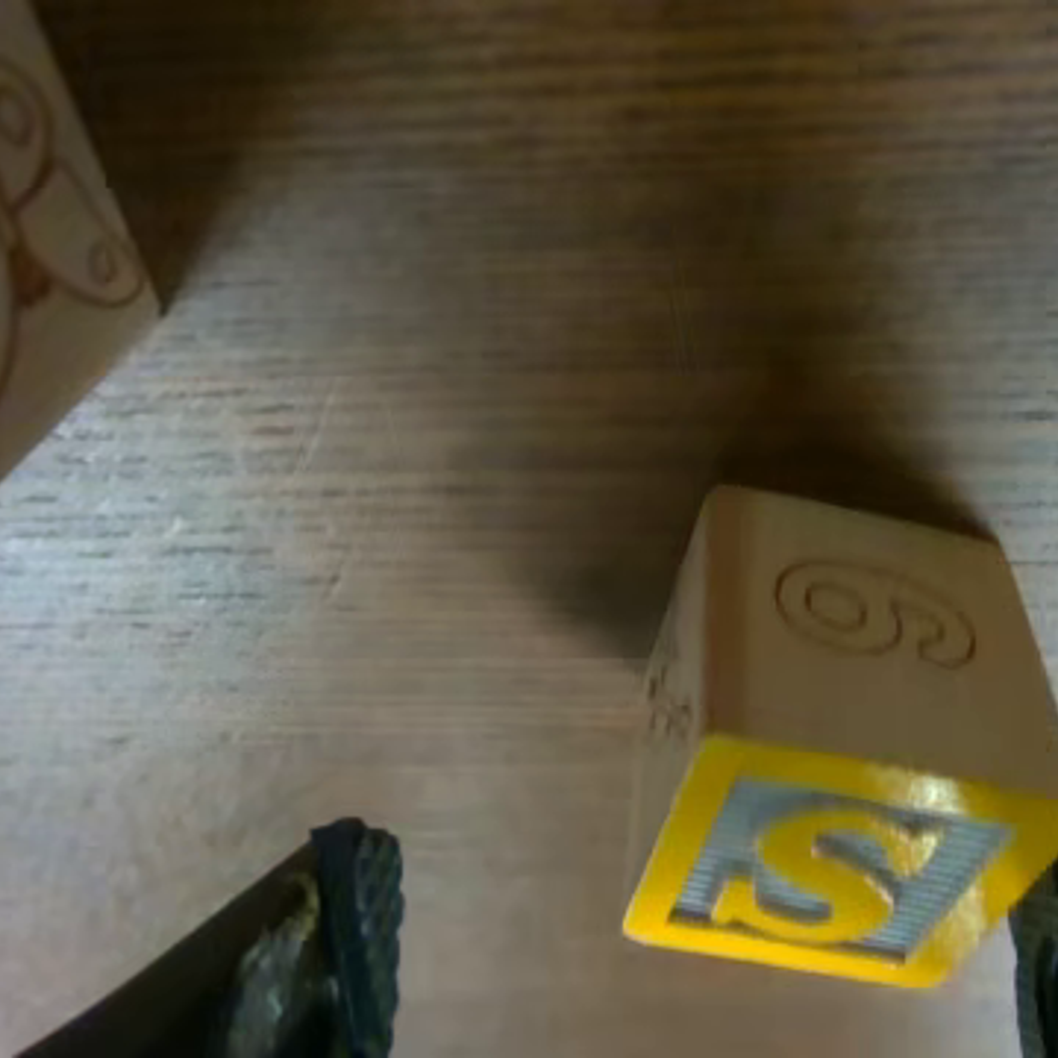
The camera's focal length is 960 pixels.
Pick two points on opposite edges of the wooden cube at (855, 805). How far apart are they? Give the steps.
True span ~ 4.2 cm
Edges: (828, 971), (903, 525)
Span in pixels = sqrt((903 - 828)**2 + (971 - 525)**2) = 452 px
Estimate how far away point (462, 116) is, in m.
0.07
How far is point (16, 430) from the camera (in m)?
0.07
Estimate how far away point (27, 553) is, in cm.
10.6
